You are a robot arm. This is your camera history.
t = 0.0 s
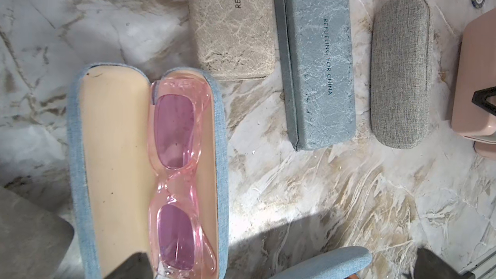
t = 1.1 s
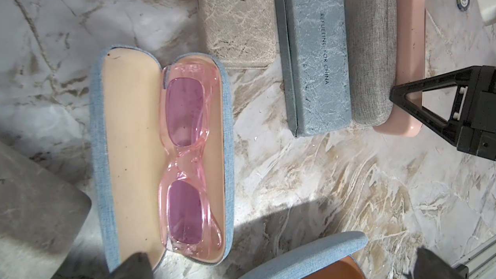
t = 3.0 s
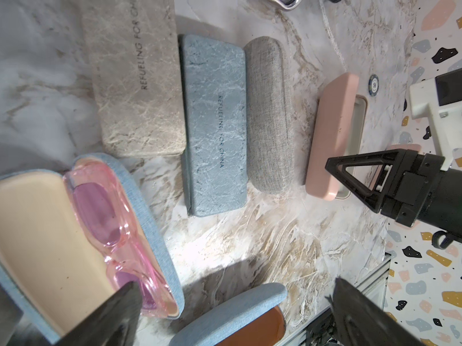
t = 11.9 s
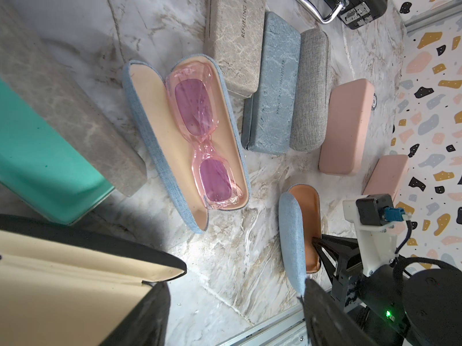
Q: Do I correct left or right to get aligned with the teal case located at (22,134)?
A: left
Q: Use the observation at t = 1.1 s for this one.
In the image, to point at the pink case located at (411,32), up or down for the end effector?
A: up
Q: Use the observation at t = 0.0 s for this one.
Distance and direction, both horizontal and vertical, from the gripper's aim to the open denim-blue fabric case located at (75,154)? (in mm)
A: left 116 mm / up 1 mm
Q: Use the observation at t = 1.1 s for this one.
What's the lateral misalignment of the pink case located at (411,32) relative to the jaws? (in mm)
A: right 143 mm
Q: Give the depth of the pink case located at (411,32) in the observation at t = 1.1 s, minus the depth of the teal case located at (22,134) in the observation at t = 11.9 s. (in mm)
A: 144 mm
